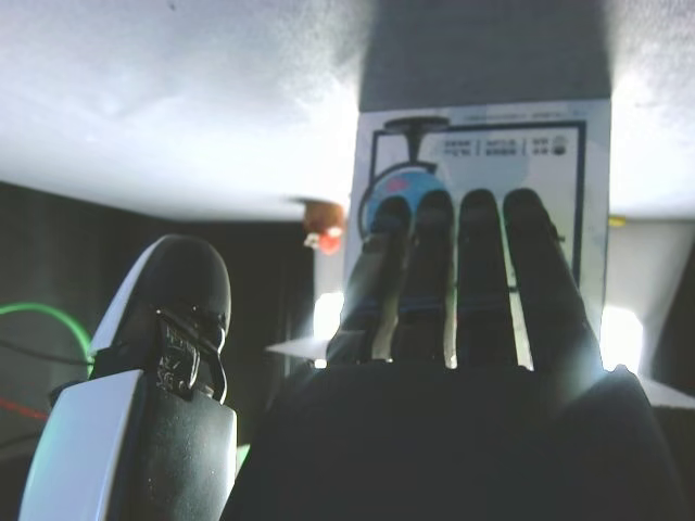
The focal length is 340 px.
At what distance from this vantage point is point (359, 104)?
0.682 feet

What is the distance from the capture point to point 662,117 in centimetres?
19.1

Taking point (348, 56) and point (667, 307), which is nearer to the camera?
point (348, 56)

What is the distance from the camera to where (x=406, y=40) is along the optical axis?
15.0cm

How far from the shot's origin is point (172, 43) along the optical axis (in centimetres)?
16.2

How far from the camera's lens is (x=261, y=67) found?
0.582 ft

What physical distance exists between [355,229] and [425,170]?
5.5 centimetres

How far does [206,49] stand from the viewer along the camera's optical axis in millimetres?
165

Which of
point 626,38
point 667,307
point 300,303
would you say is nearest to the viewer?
point 626,38

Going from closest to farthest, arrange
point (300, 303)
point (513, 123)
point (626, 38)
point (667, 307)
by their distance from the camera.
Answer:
point (626, 38)
point (513, 123)
point (667, 307)
point (300, 303)

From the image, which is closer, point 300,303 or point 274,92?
point 274,92

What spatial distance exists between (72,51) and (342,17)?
14.8 centimetres

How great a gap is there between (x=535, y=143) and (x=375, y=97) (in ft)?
0.31

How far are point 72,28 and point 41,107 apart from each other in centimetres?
13.1

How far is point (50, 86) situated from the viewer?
0.21 meters

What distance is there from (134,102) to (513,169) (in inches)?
9.77

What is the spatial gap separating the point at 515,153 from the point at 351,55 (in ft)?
0.33

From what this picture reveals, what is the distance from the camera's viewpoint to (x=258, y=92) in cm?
20.3

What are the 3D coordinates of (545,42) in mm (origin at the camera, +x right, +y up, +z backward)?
(76, 95, -143)

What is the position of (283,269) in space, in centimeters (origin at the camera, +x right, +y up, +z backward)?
(-18.4, -1.3, -73.8)

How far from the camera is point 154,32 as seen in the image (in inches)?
6.05

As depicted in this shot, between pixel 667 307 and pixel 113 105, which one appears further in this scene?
pixel 667 307

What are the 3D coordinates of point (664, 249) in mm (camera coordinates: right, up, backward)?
(426, 21, -478)
